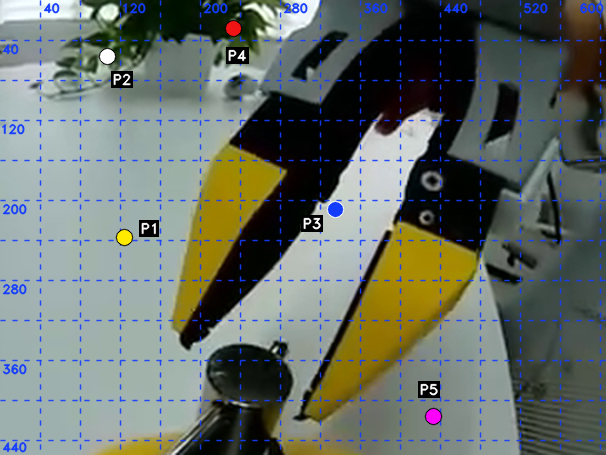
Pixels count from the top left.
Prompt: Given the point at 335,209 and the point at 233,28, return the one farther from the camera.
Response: That's the point at 233,28.

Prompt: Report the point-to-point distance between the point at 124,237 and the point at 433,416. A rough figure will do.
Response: That's roughly 209 mm.

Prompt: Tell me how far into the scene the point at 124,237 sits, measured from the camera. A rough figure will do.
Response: The camera is 249 mm from the point at 124,237.

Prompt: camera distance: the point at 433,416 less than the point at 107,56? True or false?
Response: true

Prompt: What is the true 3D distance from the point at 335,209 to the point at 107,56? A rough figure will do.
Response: About 529 mm apart.

